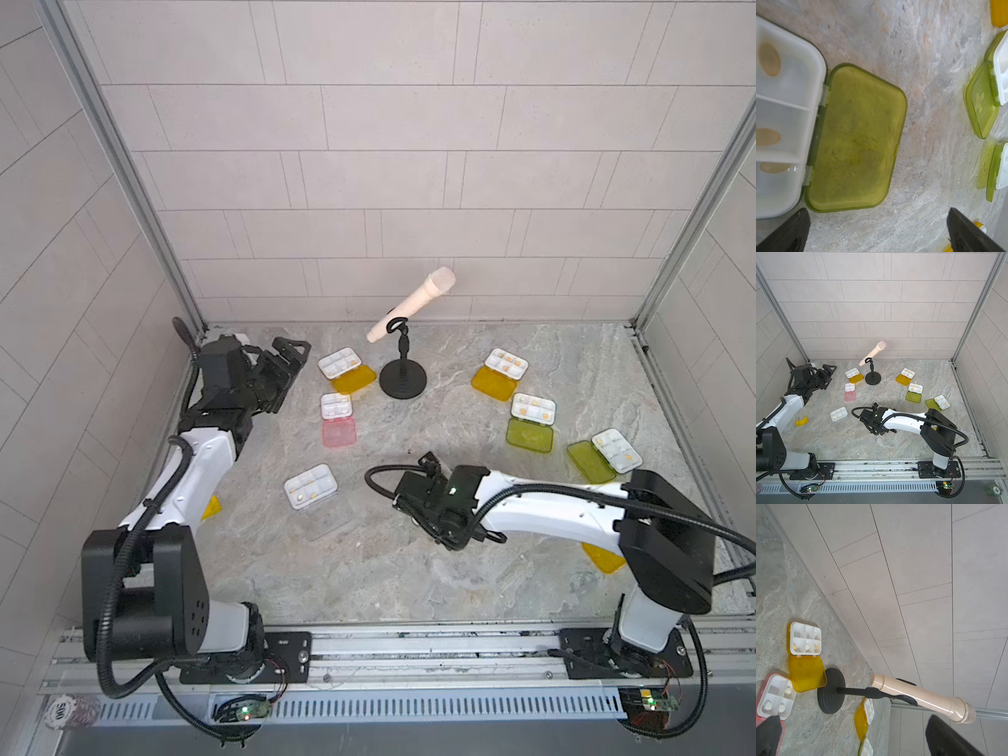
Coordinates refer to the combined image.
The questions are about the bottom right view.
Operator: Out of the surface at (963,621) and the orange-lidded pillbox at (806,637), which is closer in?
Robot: The orange-lidded pillbox at (806,637)
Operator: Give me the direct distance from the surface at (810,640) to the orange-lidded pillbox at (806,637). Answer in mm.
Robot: 12 mm
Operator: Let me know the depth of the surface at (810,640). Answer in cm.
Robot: 31.7 cm
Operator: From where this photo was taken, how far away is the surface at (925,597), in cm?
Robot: 42.0 cm
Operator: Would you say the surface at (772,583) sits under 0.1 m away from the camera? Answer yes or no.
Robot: No
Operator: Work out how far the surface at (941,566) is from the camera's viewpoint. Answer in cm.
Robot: 36.3 cm
